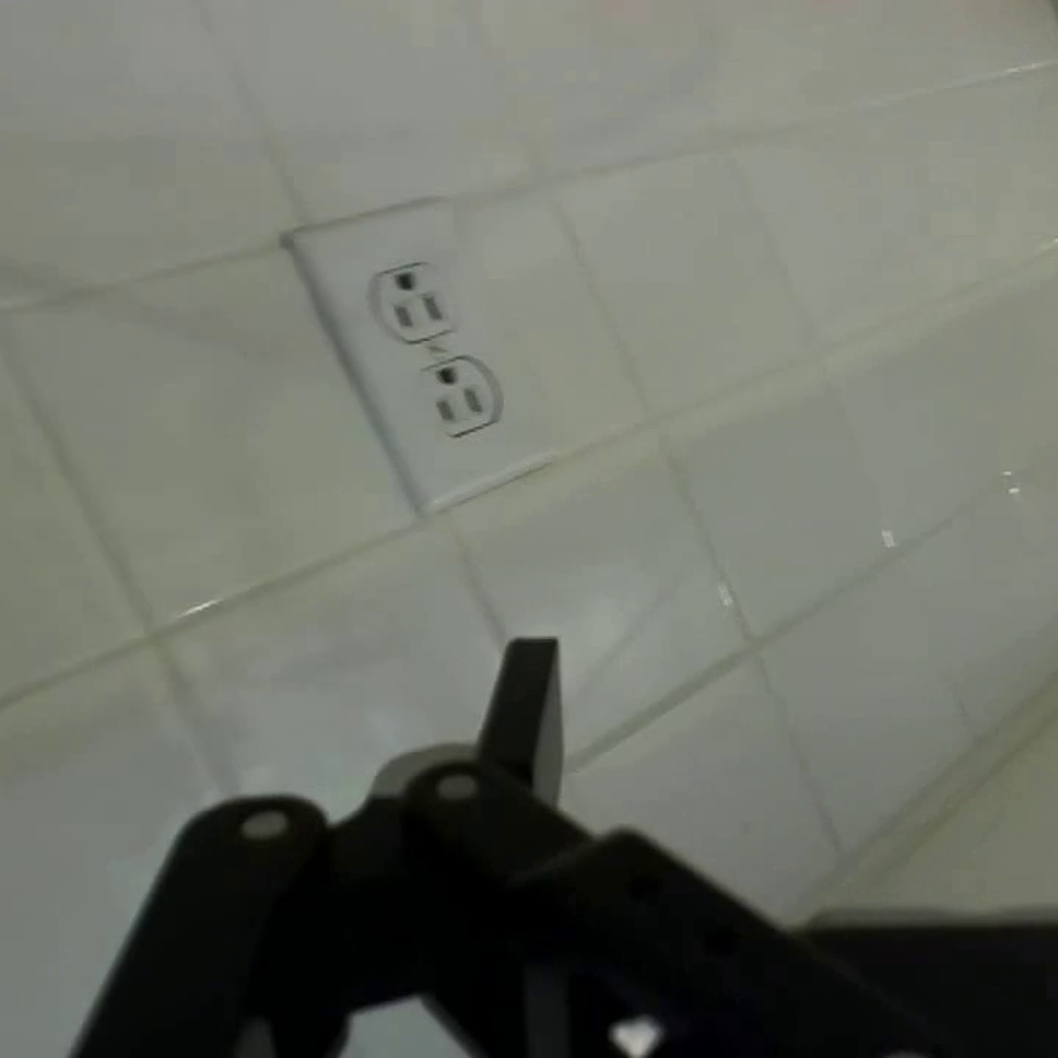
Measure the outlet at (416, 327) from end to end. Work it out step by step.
Real span ~ 12.1 cm
Edges: (362, 217), (495, 486)
Span in pixels = sqrt((495 - 362)**2 + (486 - 217)**2) = 300 px
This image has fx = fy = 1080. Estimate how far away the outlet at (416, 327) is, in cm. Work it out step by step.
Distance = focal length * real span / span in pixels = 1080 * 12.1 / 300 = 43.6 cm
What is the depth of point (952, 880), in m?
0.513
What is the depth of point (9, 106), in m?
0.375
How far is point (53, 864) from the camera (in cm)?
35.0
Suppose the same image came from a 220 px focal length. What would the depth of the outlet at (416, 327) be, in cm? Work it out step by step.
Distance = focal length * real span / span in pixels = 220 * 12.1 / 300 = 8.9 cm
